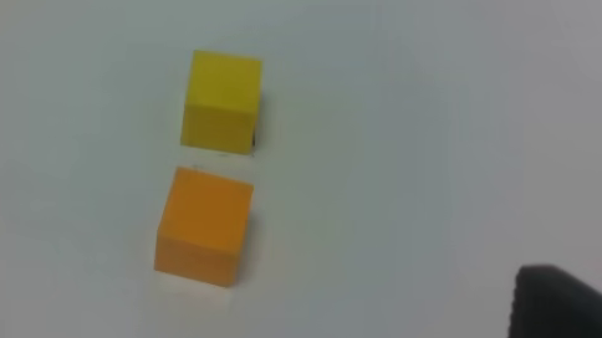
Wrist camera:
Distance of the orange cube seen at (x=205, y=225) from the lens? Roughly is fine. 37 centimeters
Tell me the width of the orange cube seen at (x=205, y=225) in the real world. Roughly is fine. 4 centimeters
Please compute the straight-line distance between the yellow cube seen at (x=220, y=102) and the orange cube seen at (x=205, y=225). Roughly is fine. 8 centimeters
What distance separates the yellow cube seen at (x=220, y=102) from the camera? Roughly is fine. 41 centimeters
